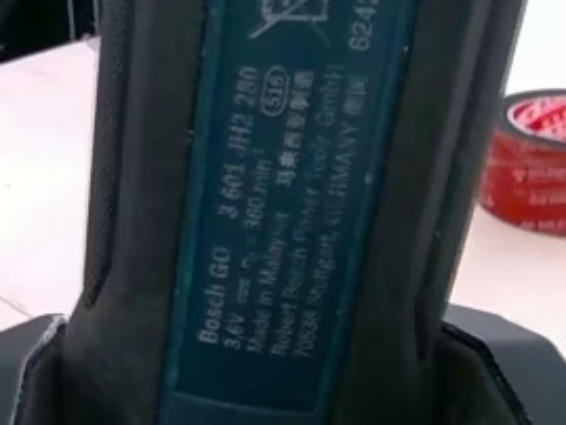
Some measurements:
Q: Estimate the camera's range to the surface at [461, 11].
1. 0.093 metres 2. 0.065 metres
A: 2
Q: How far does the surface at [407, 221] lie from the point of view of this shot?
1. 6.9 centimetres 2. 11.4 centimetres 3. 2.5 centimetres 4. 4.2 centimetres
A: 1
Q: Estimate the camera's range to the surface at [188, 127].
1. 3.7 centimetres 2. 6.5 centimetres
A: 2
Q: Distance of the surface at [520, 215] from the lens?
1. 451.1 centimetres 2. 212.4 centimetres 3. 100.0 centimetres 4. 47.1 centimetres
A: 4
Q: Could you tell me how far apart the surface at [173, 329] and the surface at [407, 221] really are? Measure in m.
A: 0.021 metres
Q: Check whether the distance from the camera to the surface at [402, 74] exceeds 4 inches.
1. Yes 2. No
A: 2
